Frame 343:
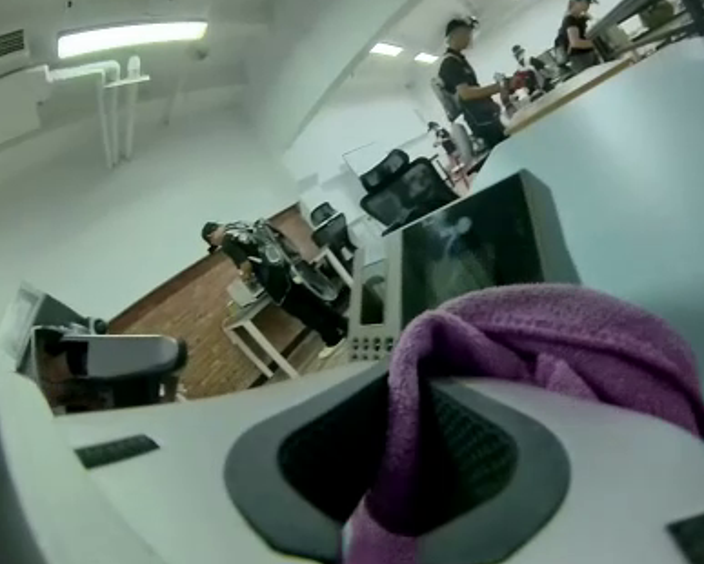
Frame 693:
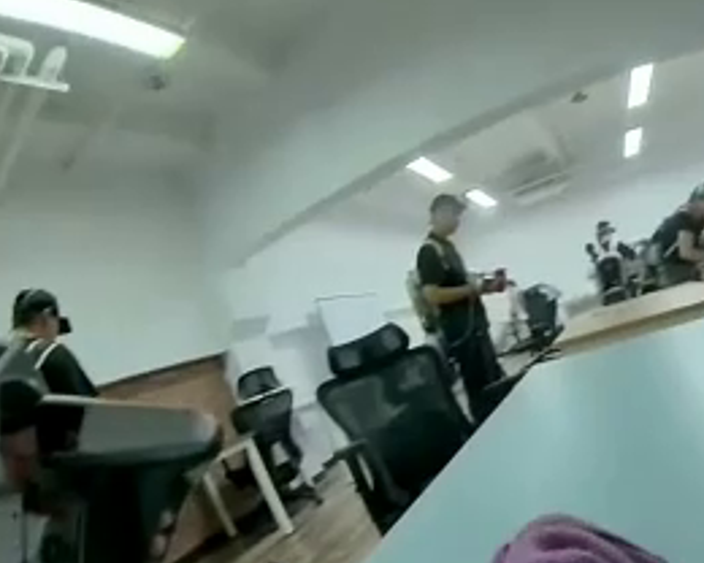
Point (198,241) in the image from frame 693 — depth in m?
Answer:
Roughly 3.87 m.
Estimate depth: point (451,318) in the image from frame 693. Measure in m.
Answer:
Its depth is about 2.37 m.
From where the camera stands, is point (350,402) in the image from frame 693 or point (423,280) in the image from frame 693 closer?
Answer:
Point (350,402) in the image from frame 693 is closer.
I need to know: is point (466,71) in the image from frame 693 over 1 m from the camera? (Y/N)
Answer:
Y
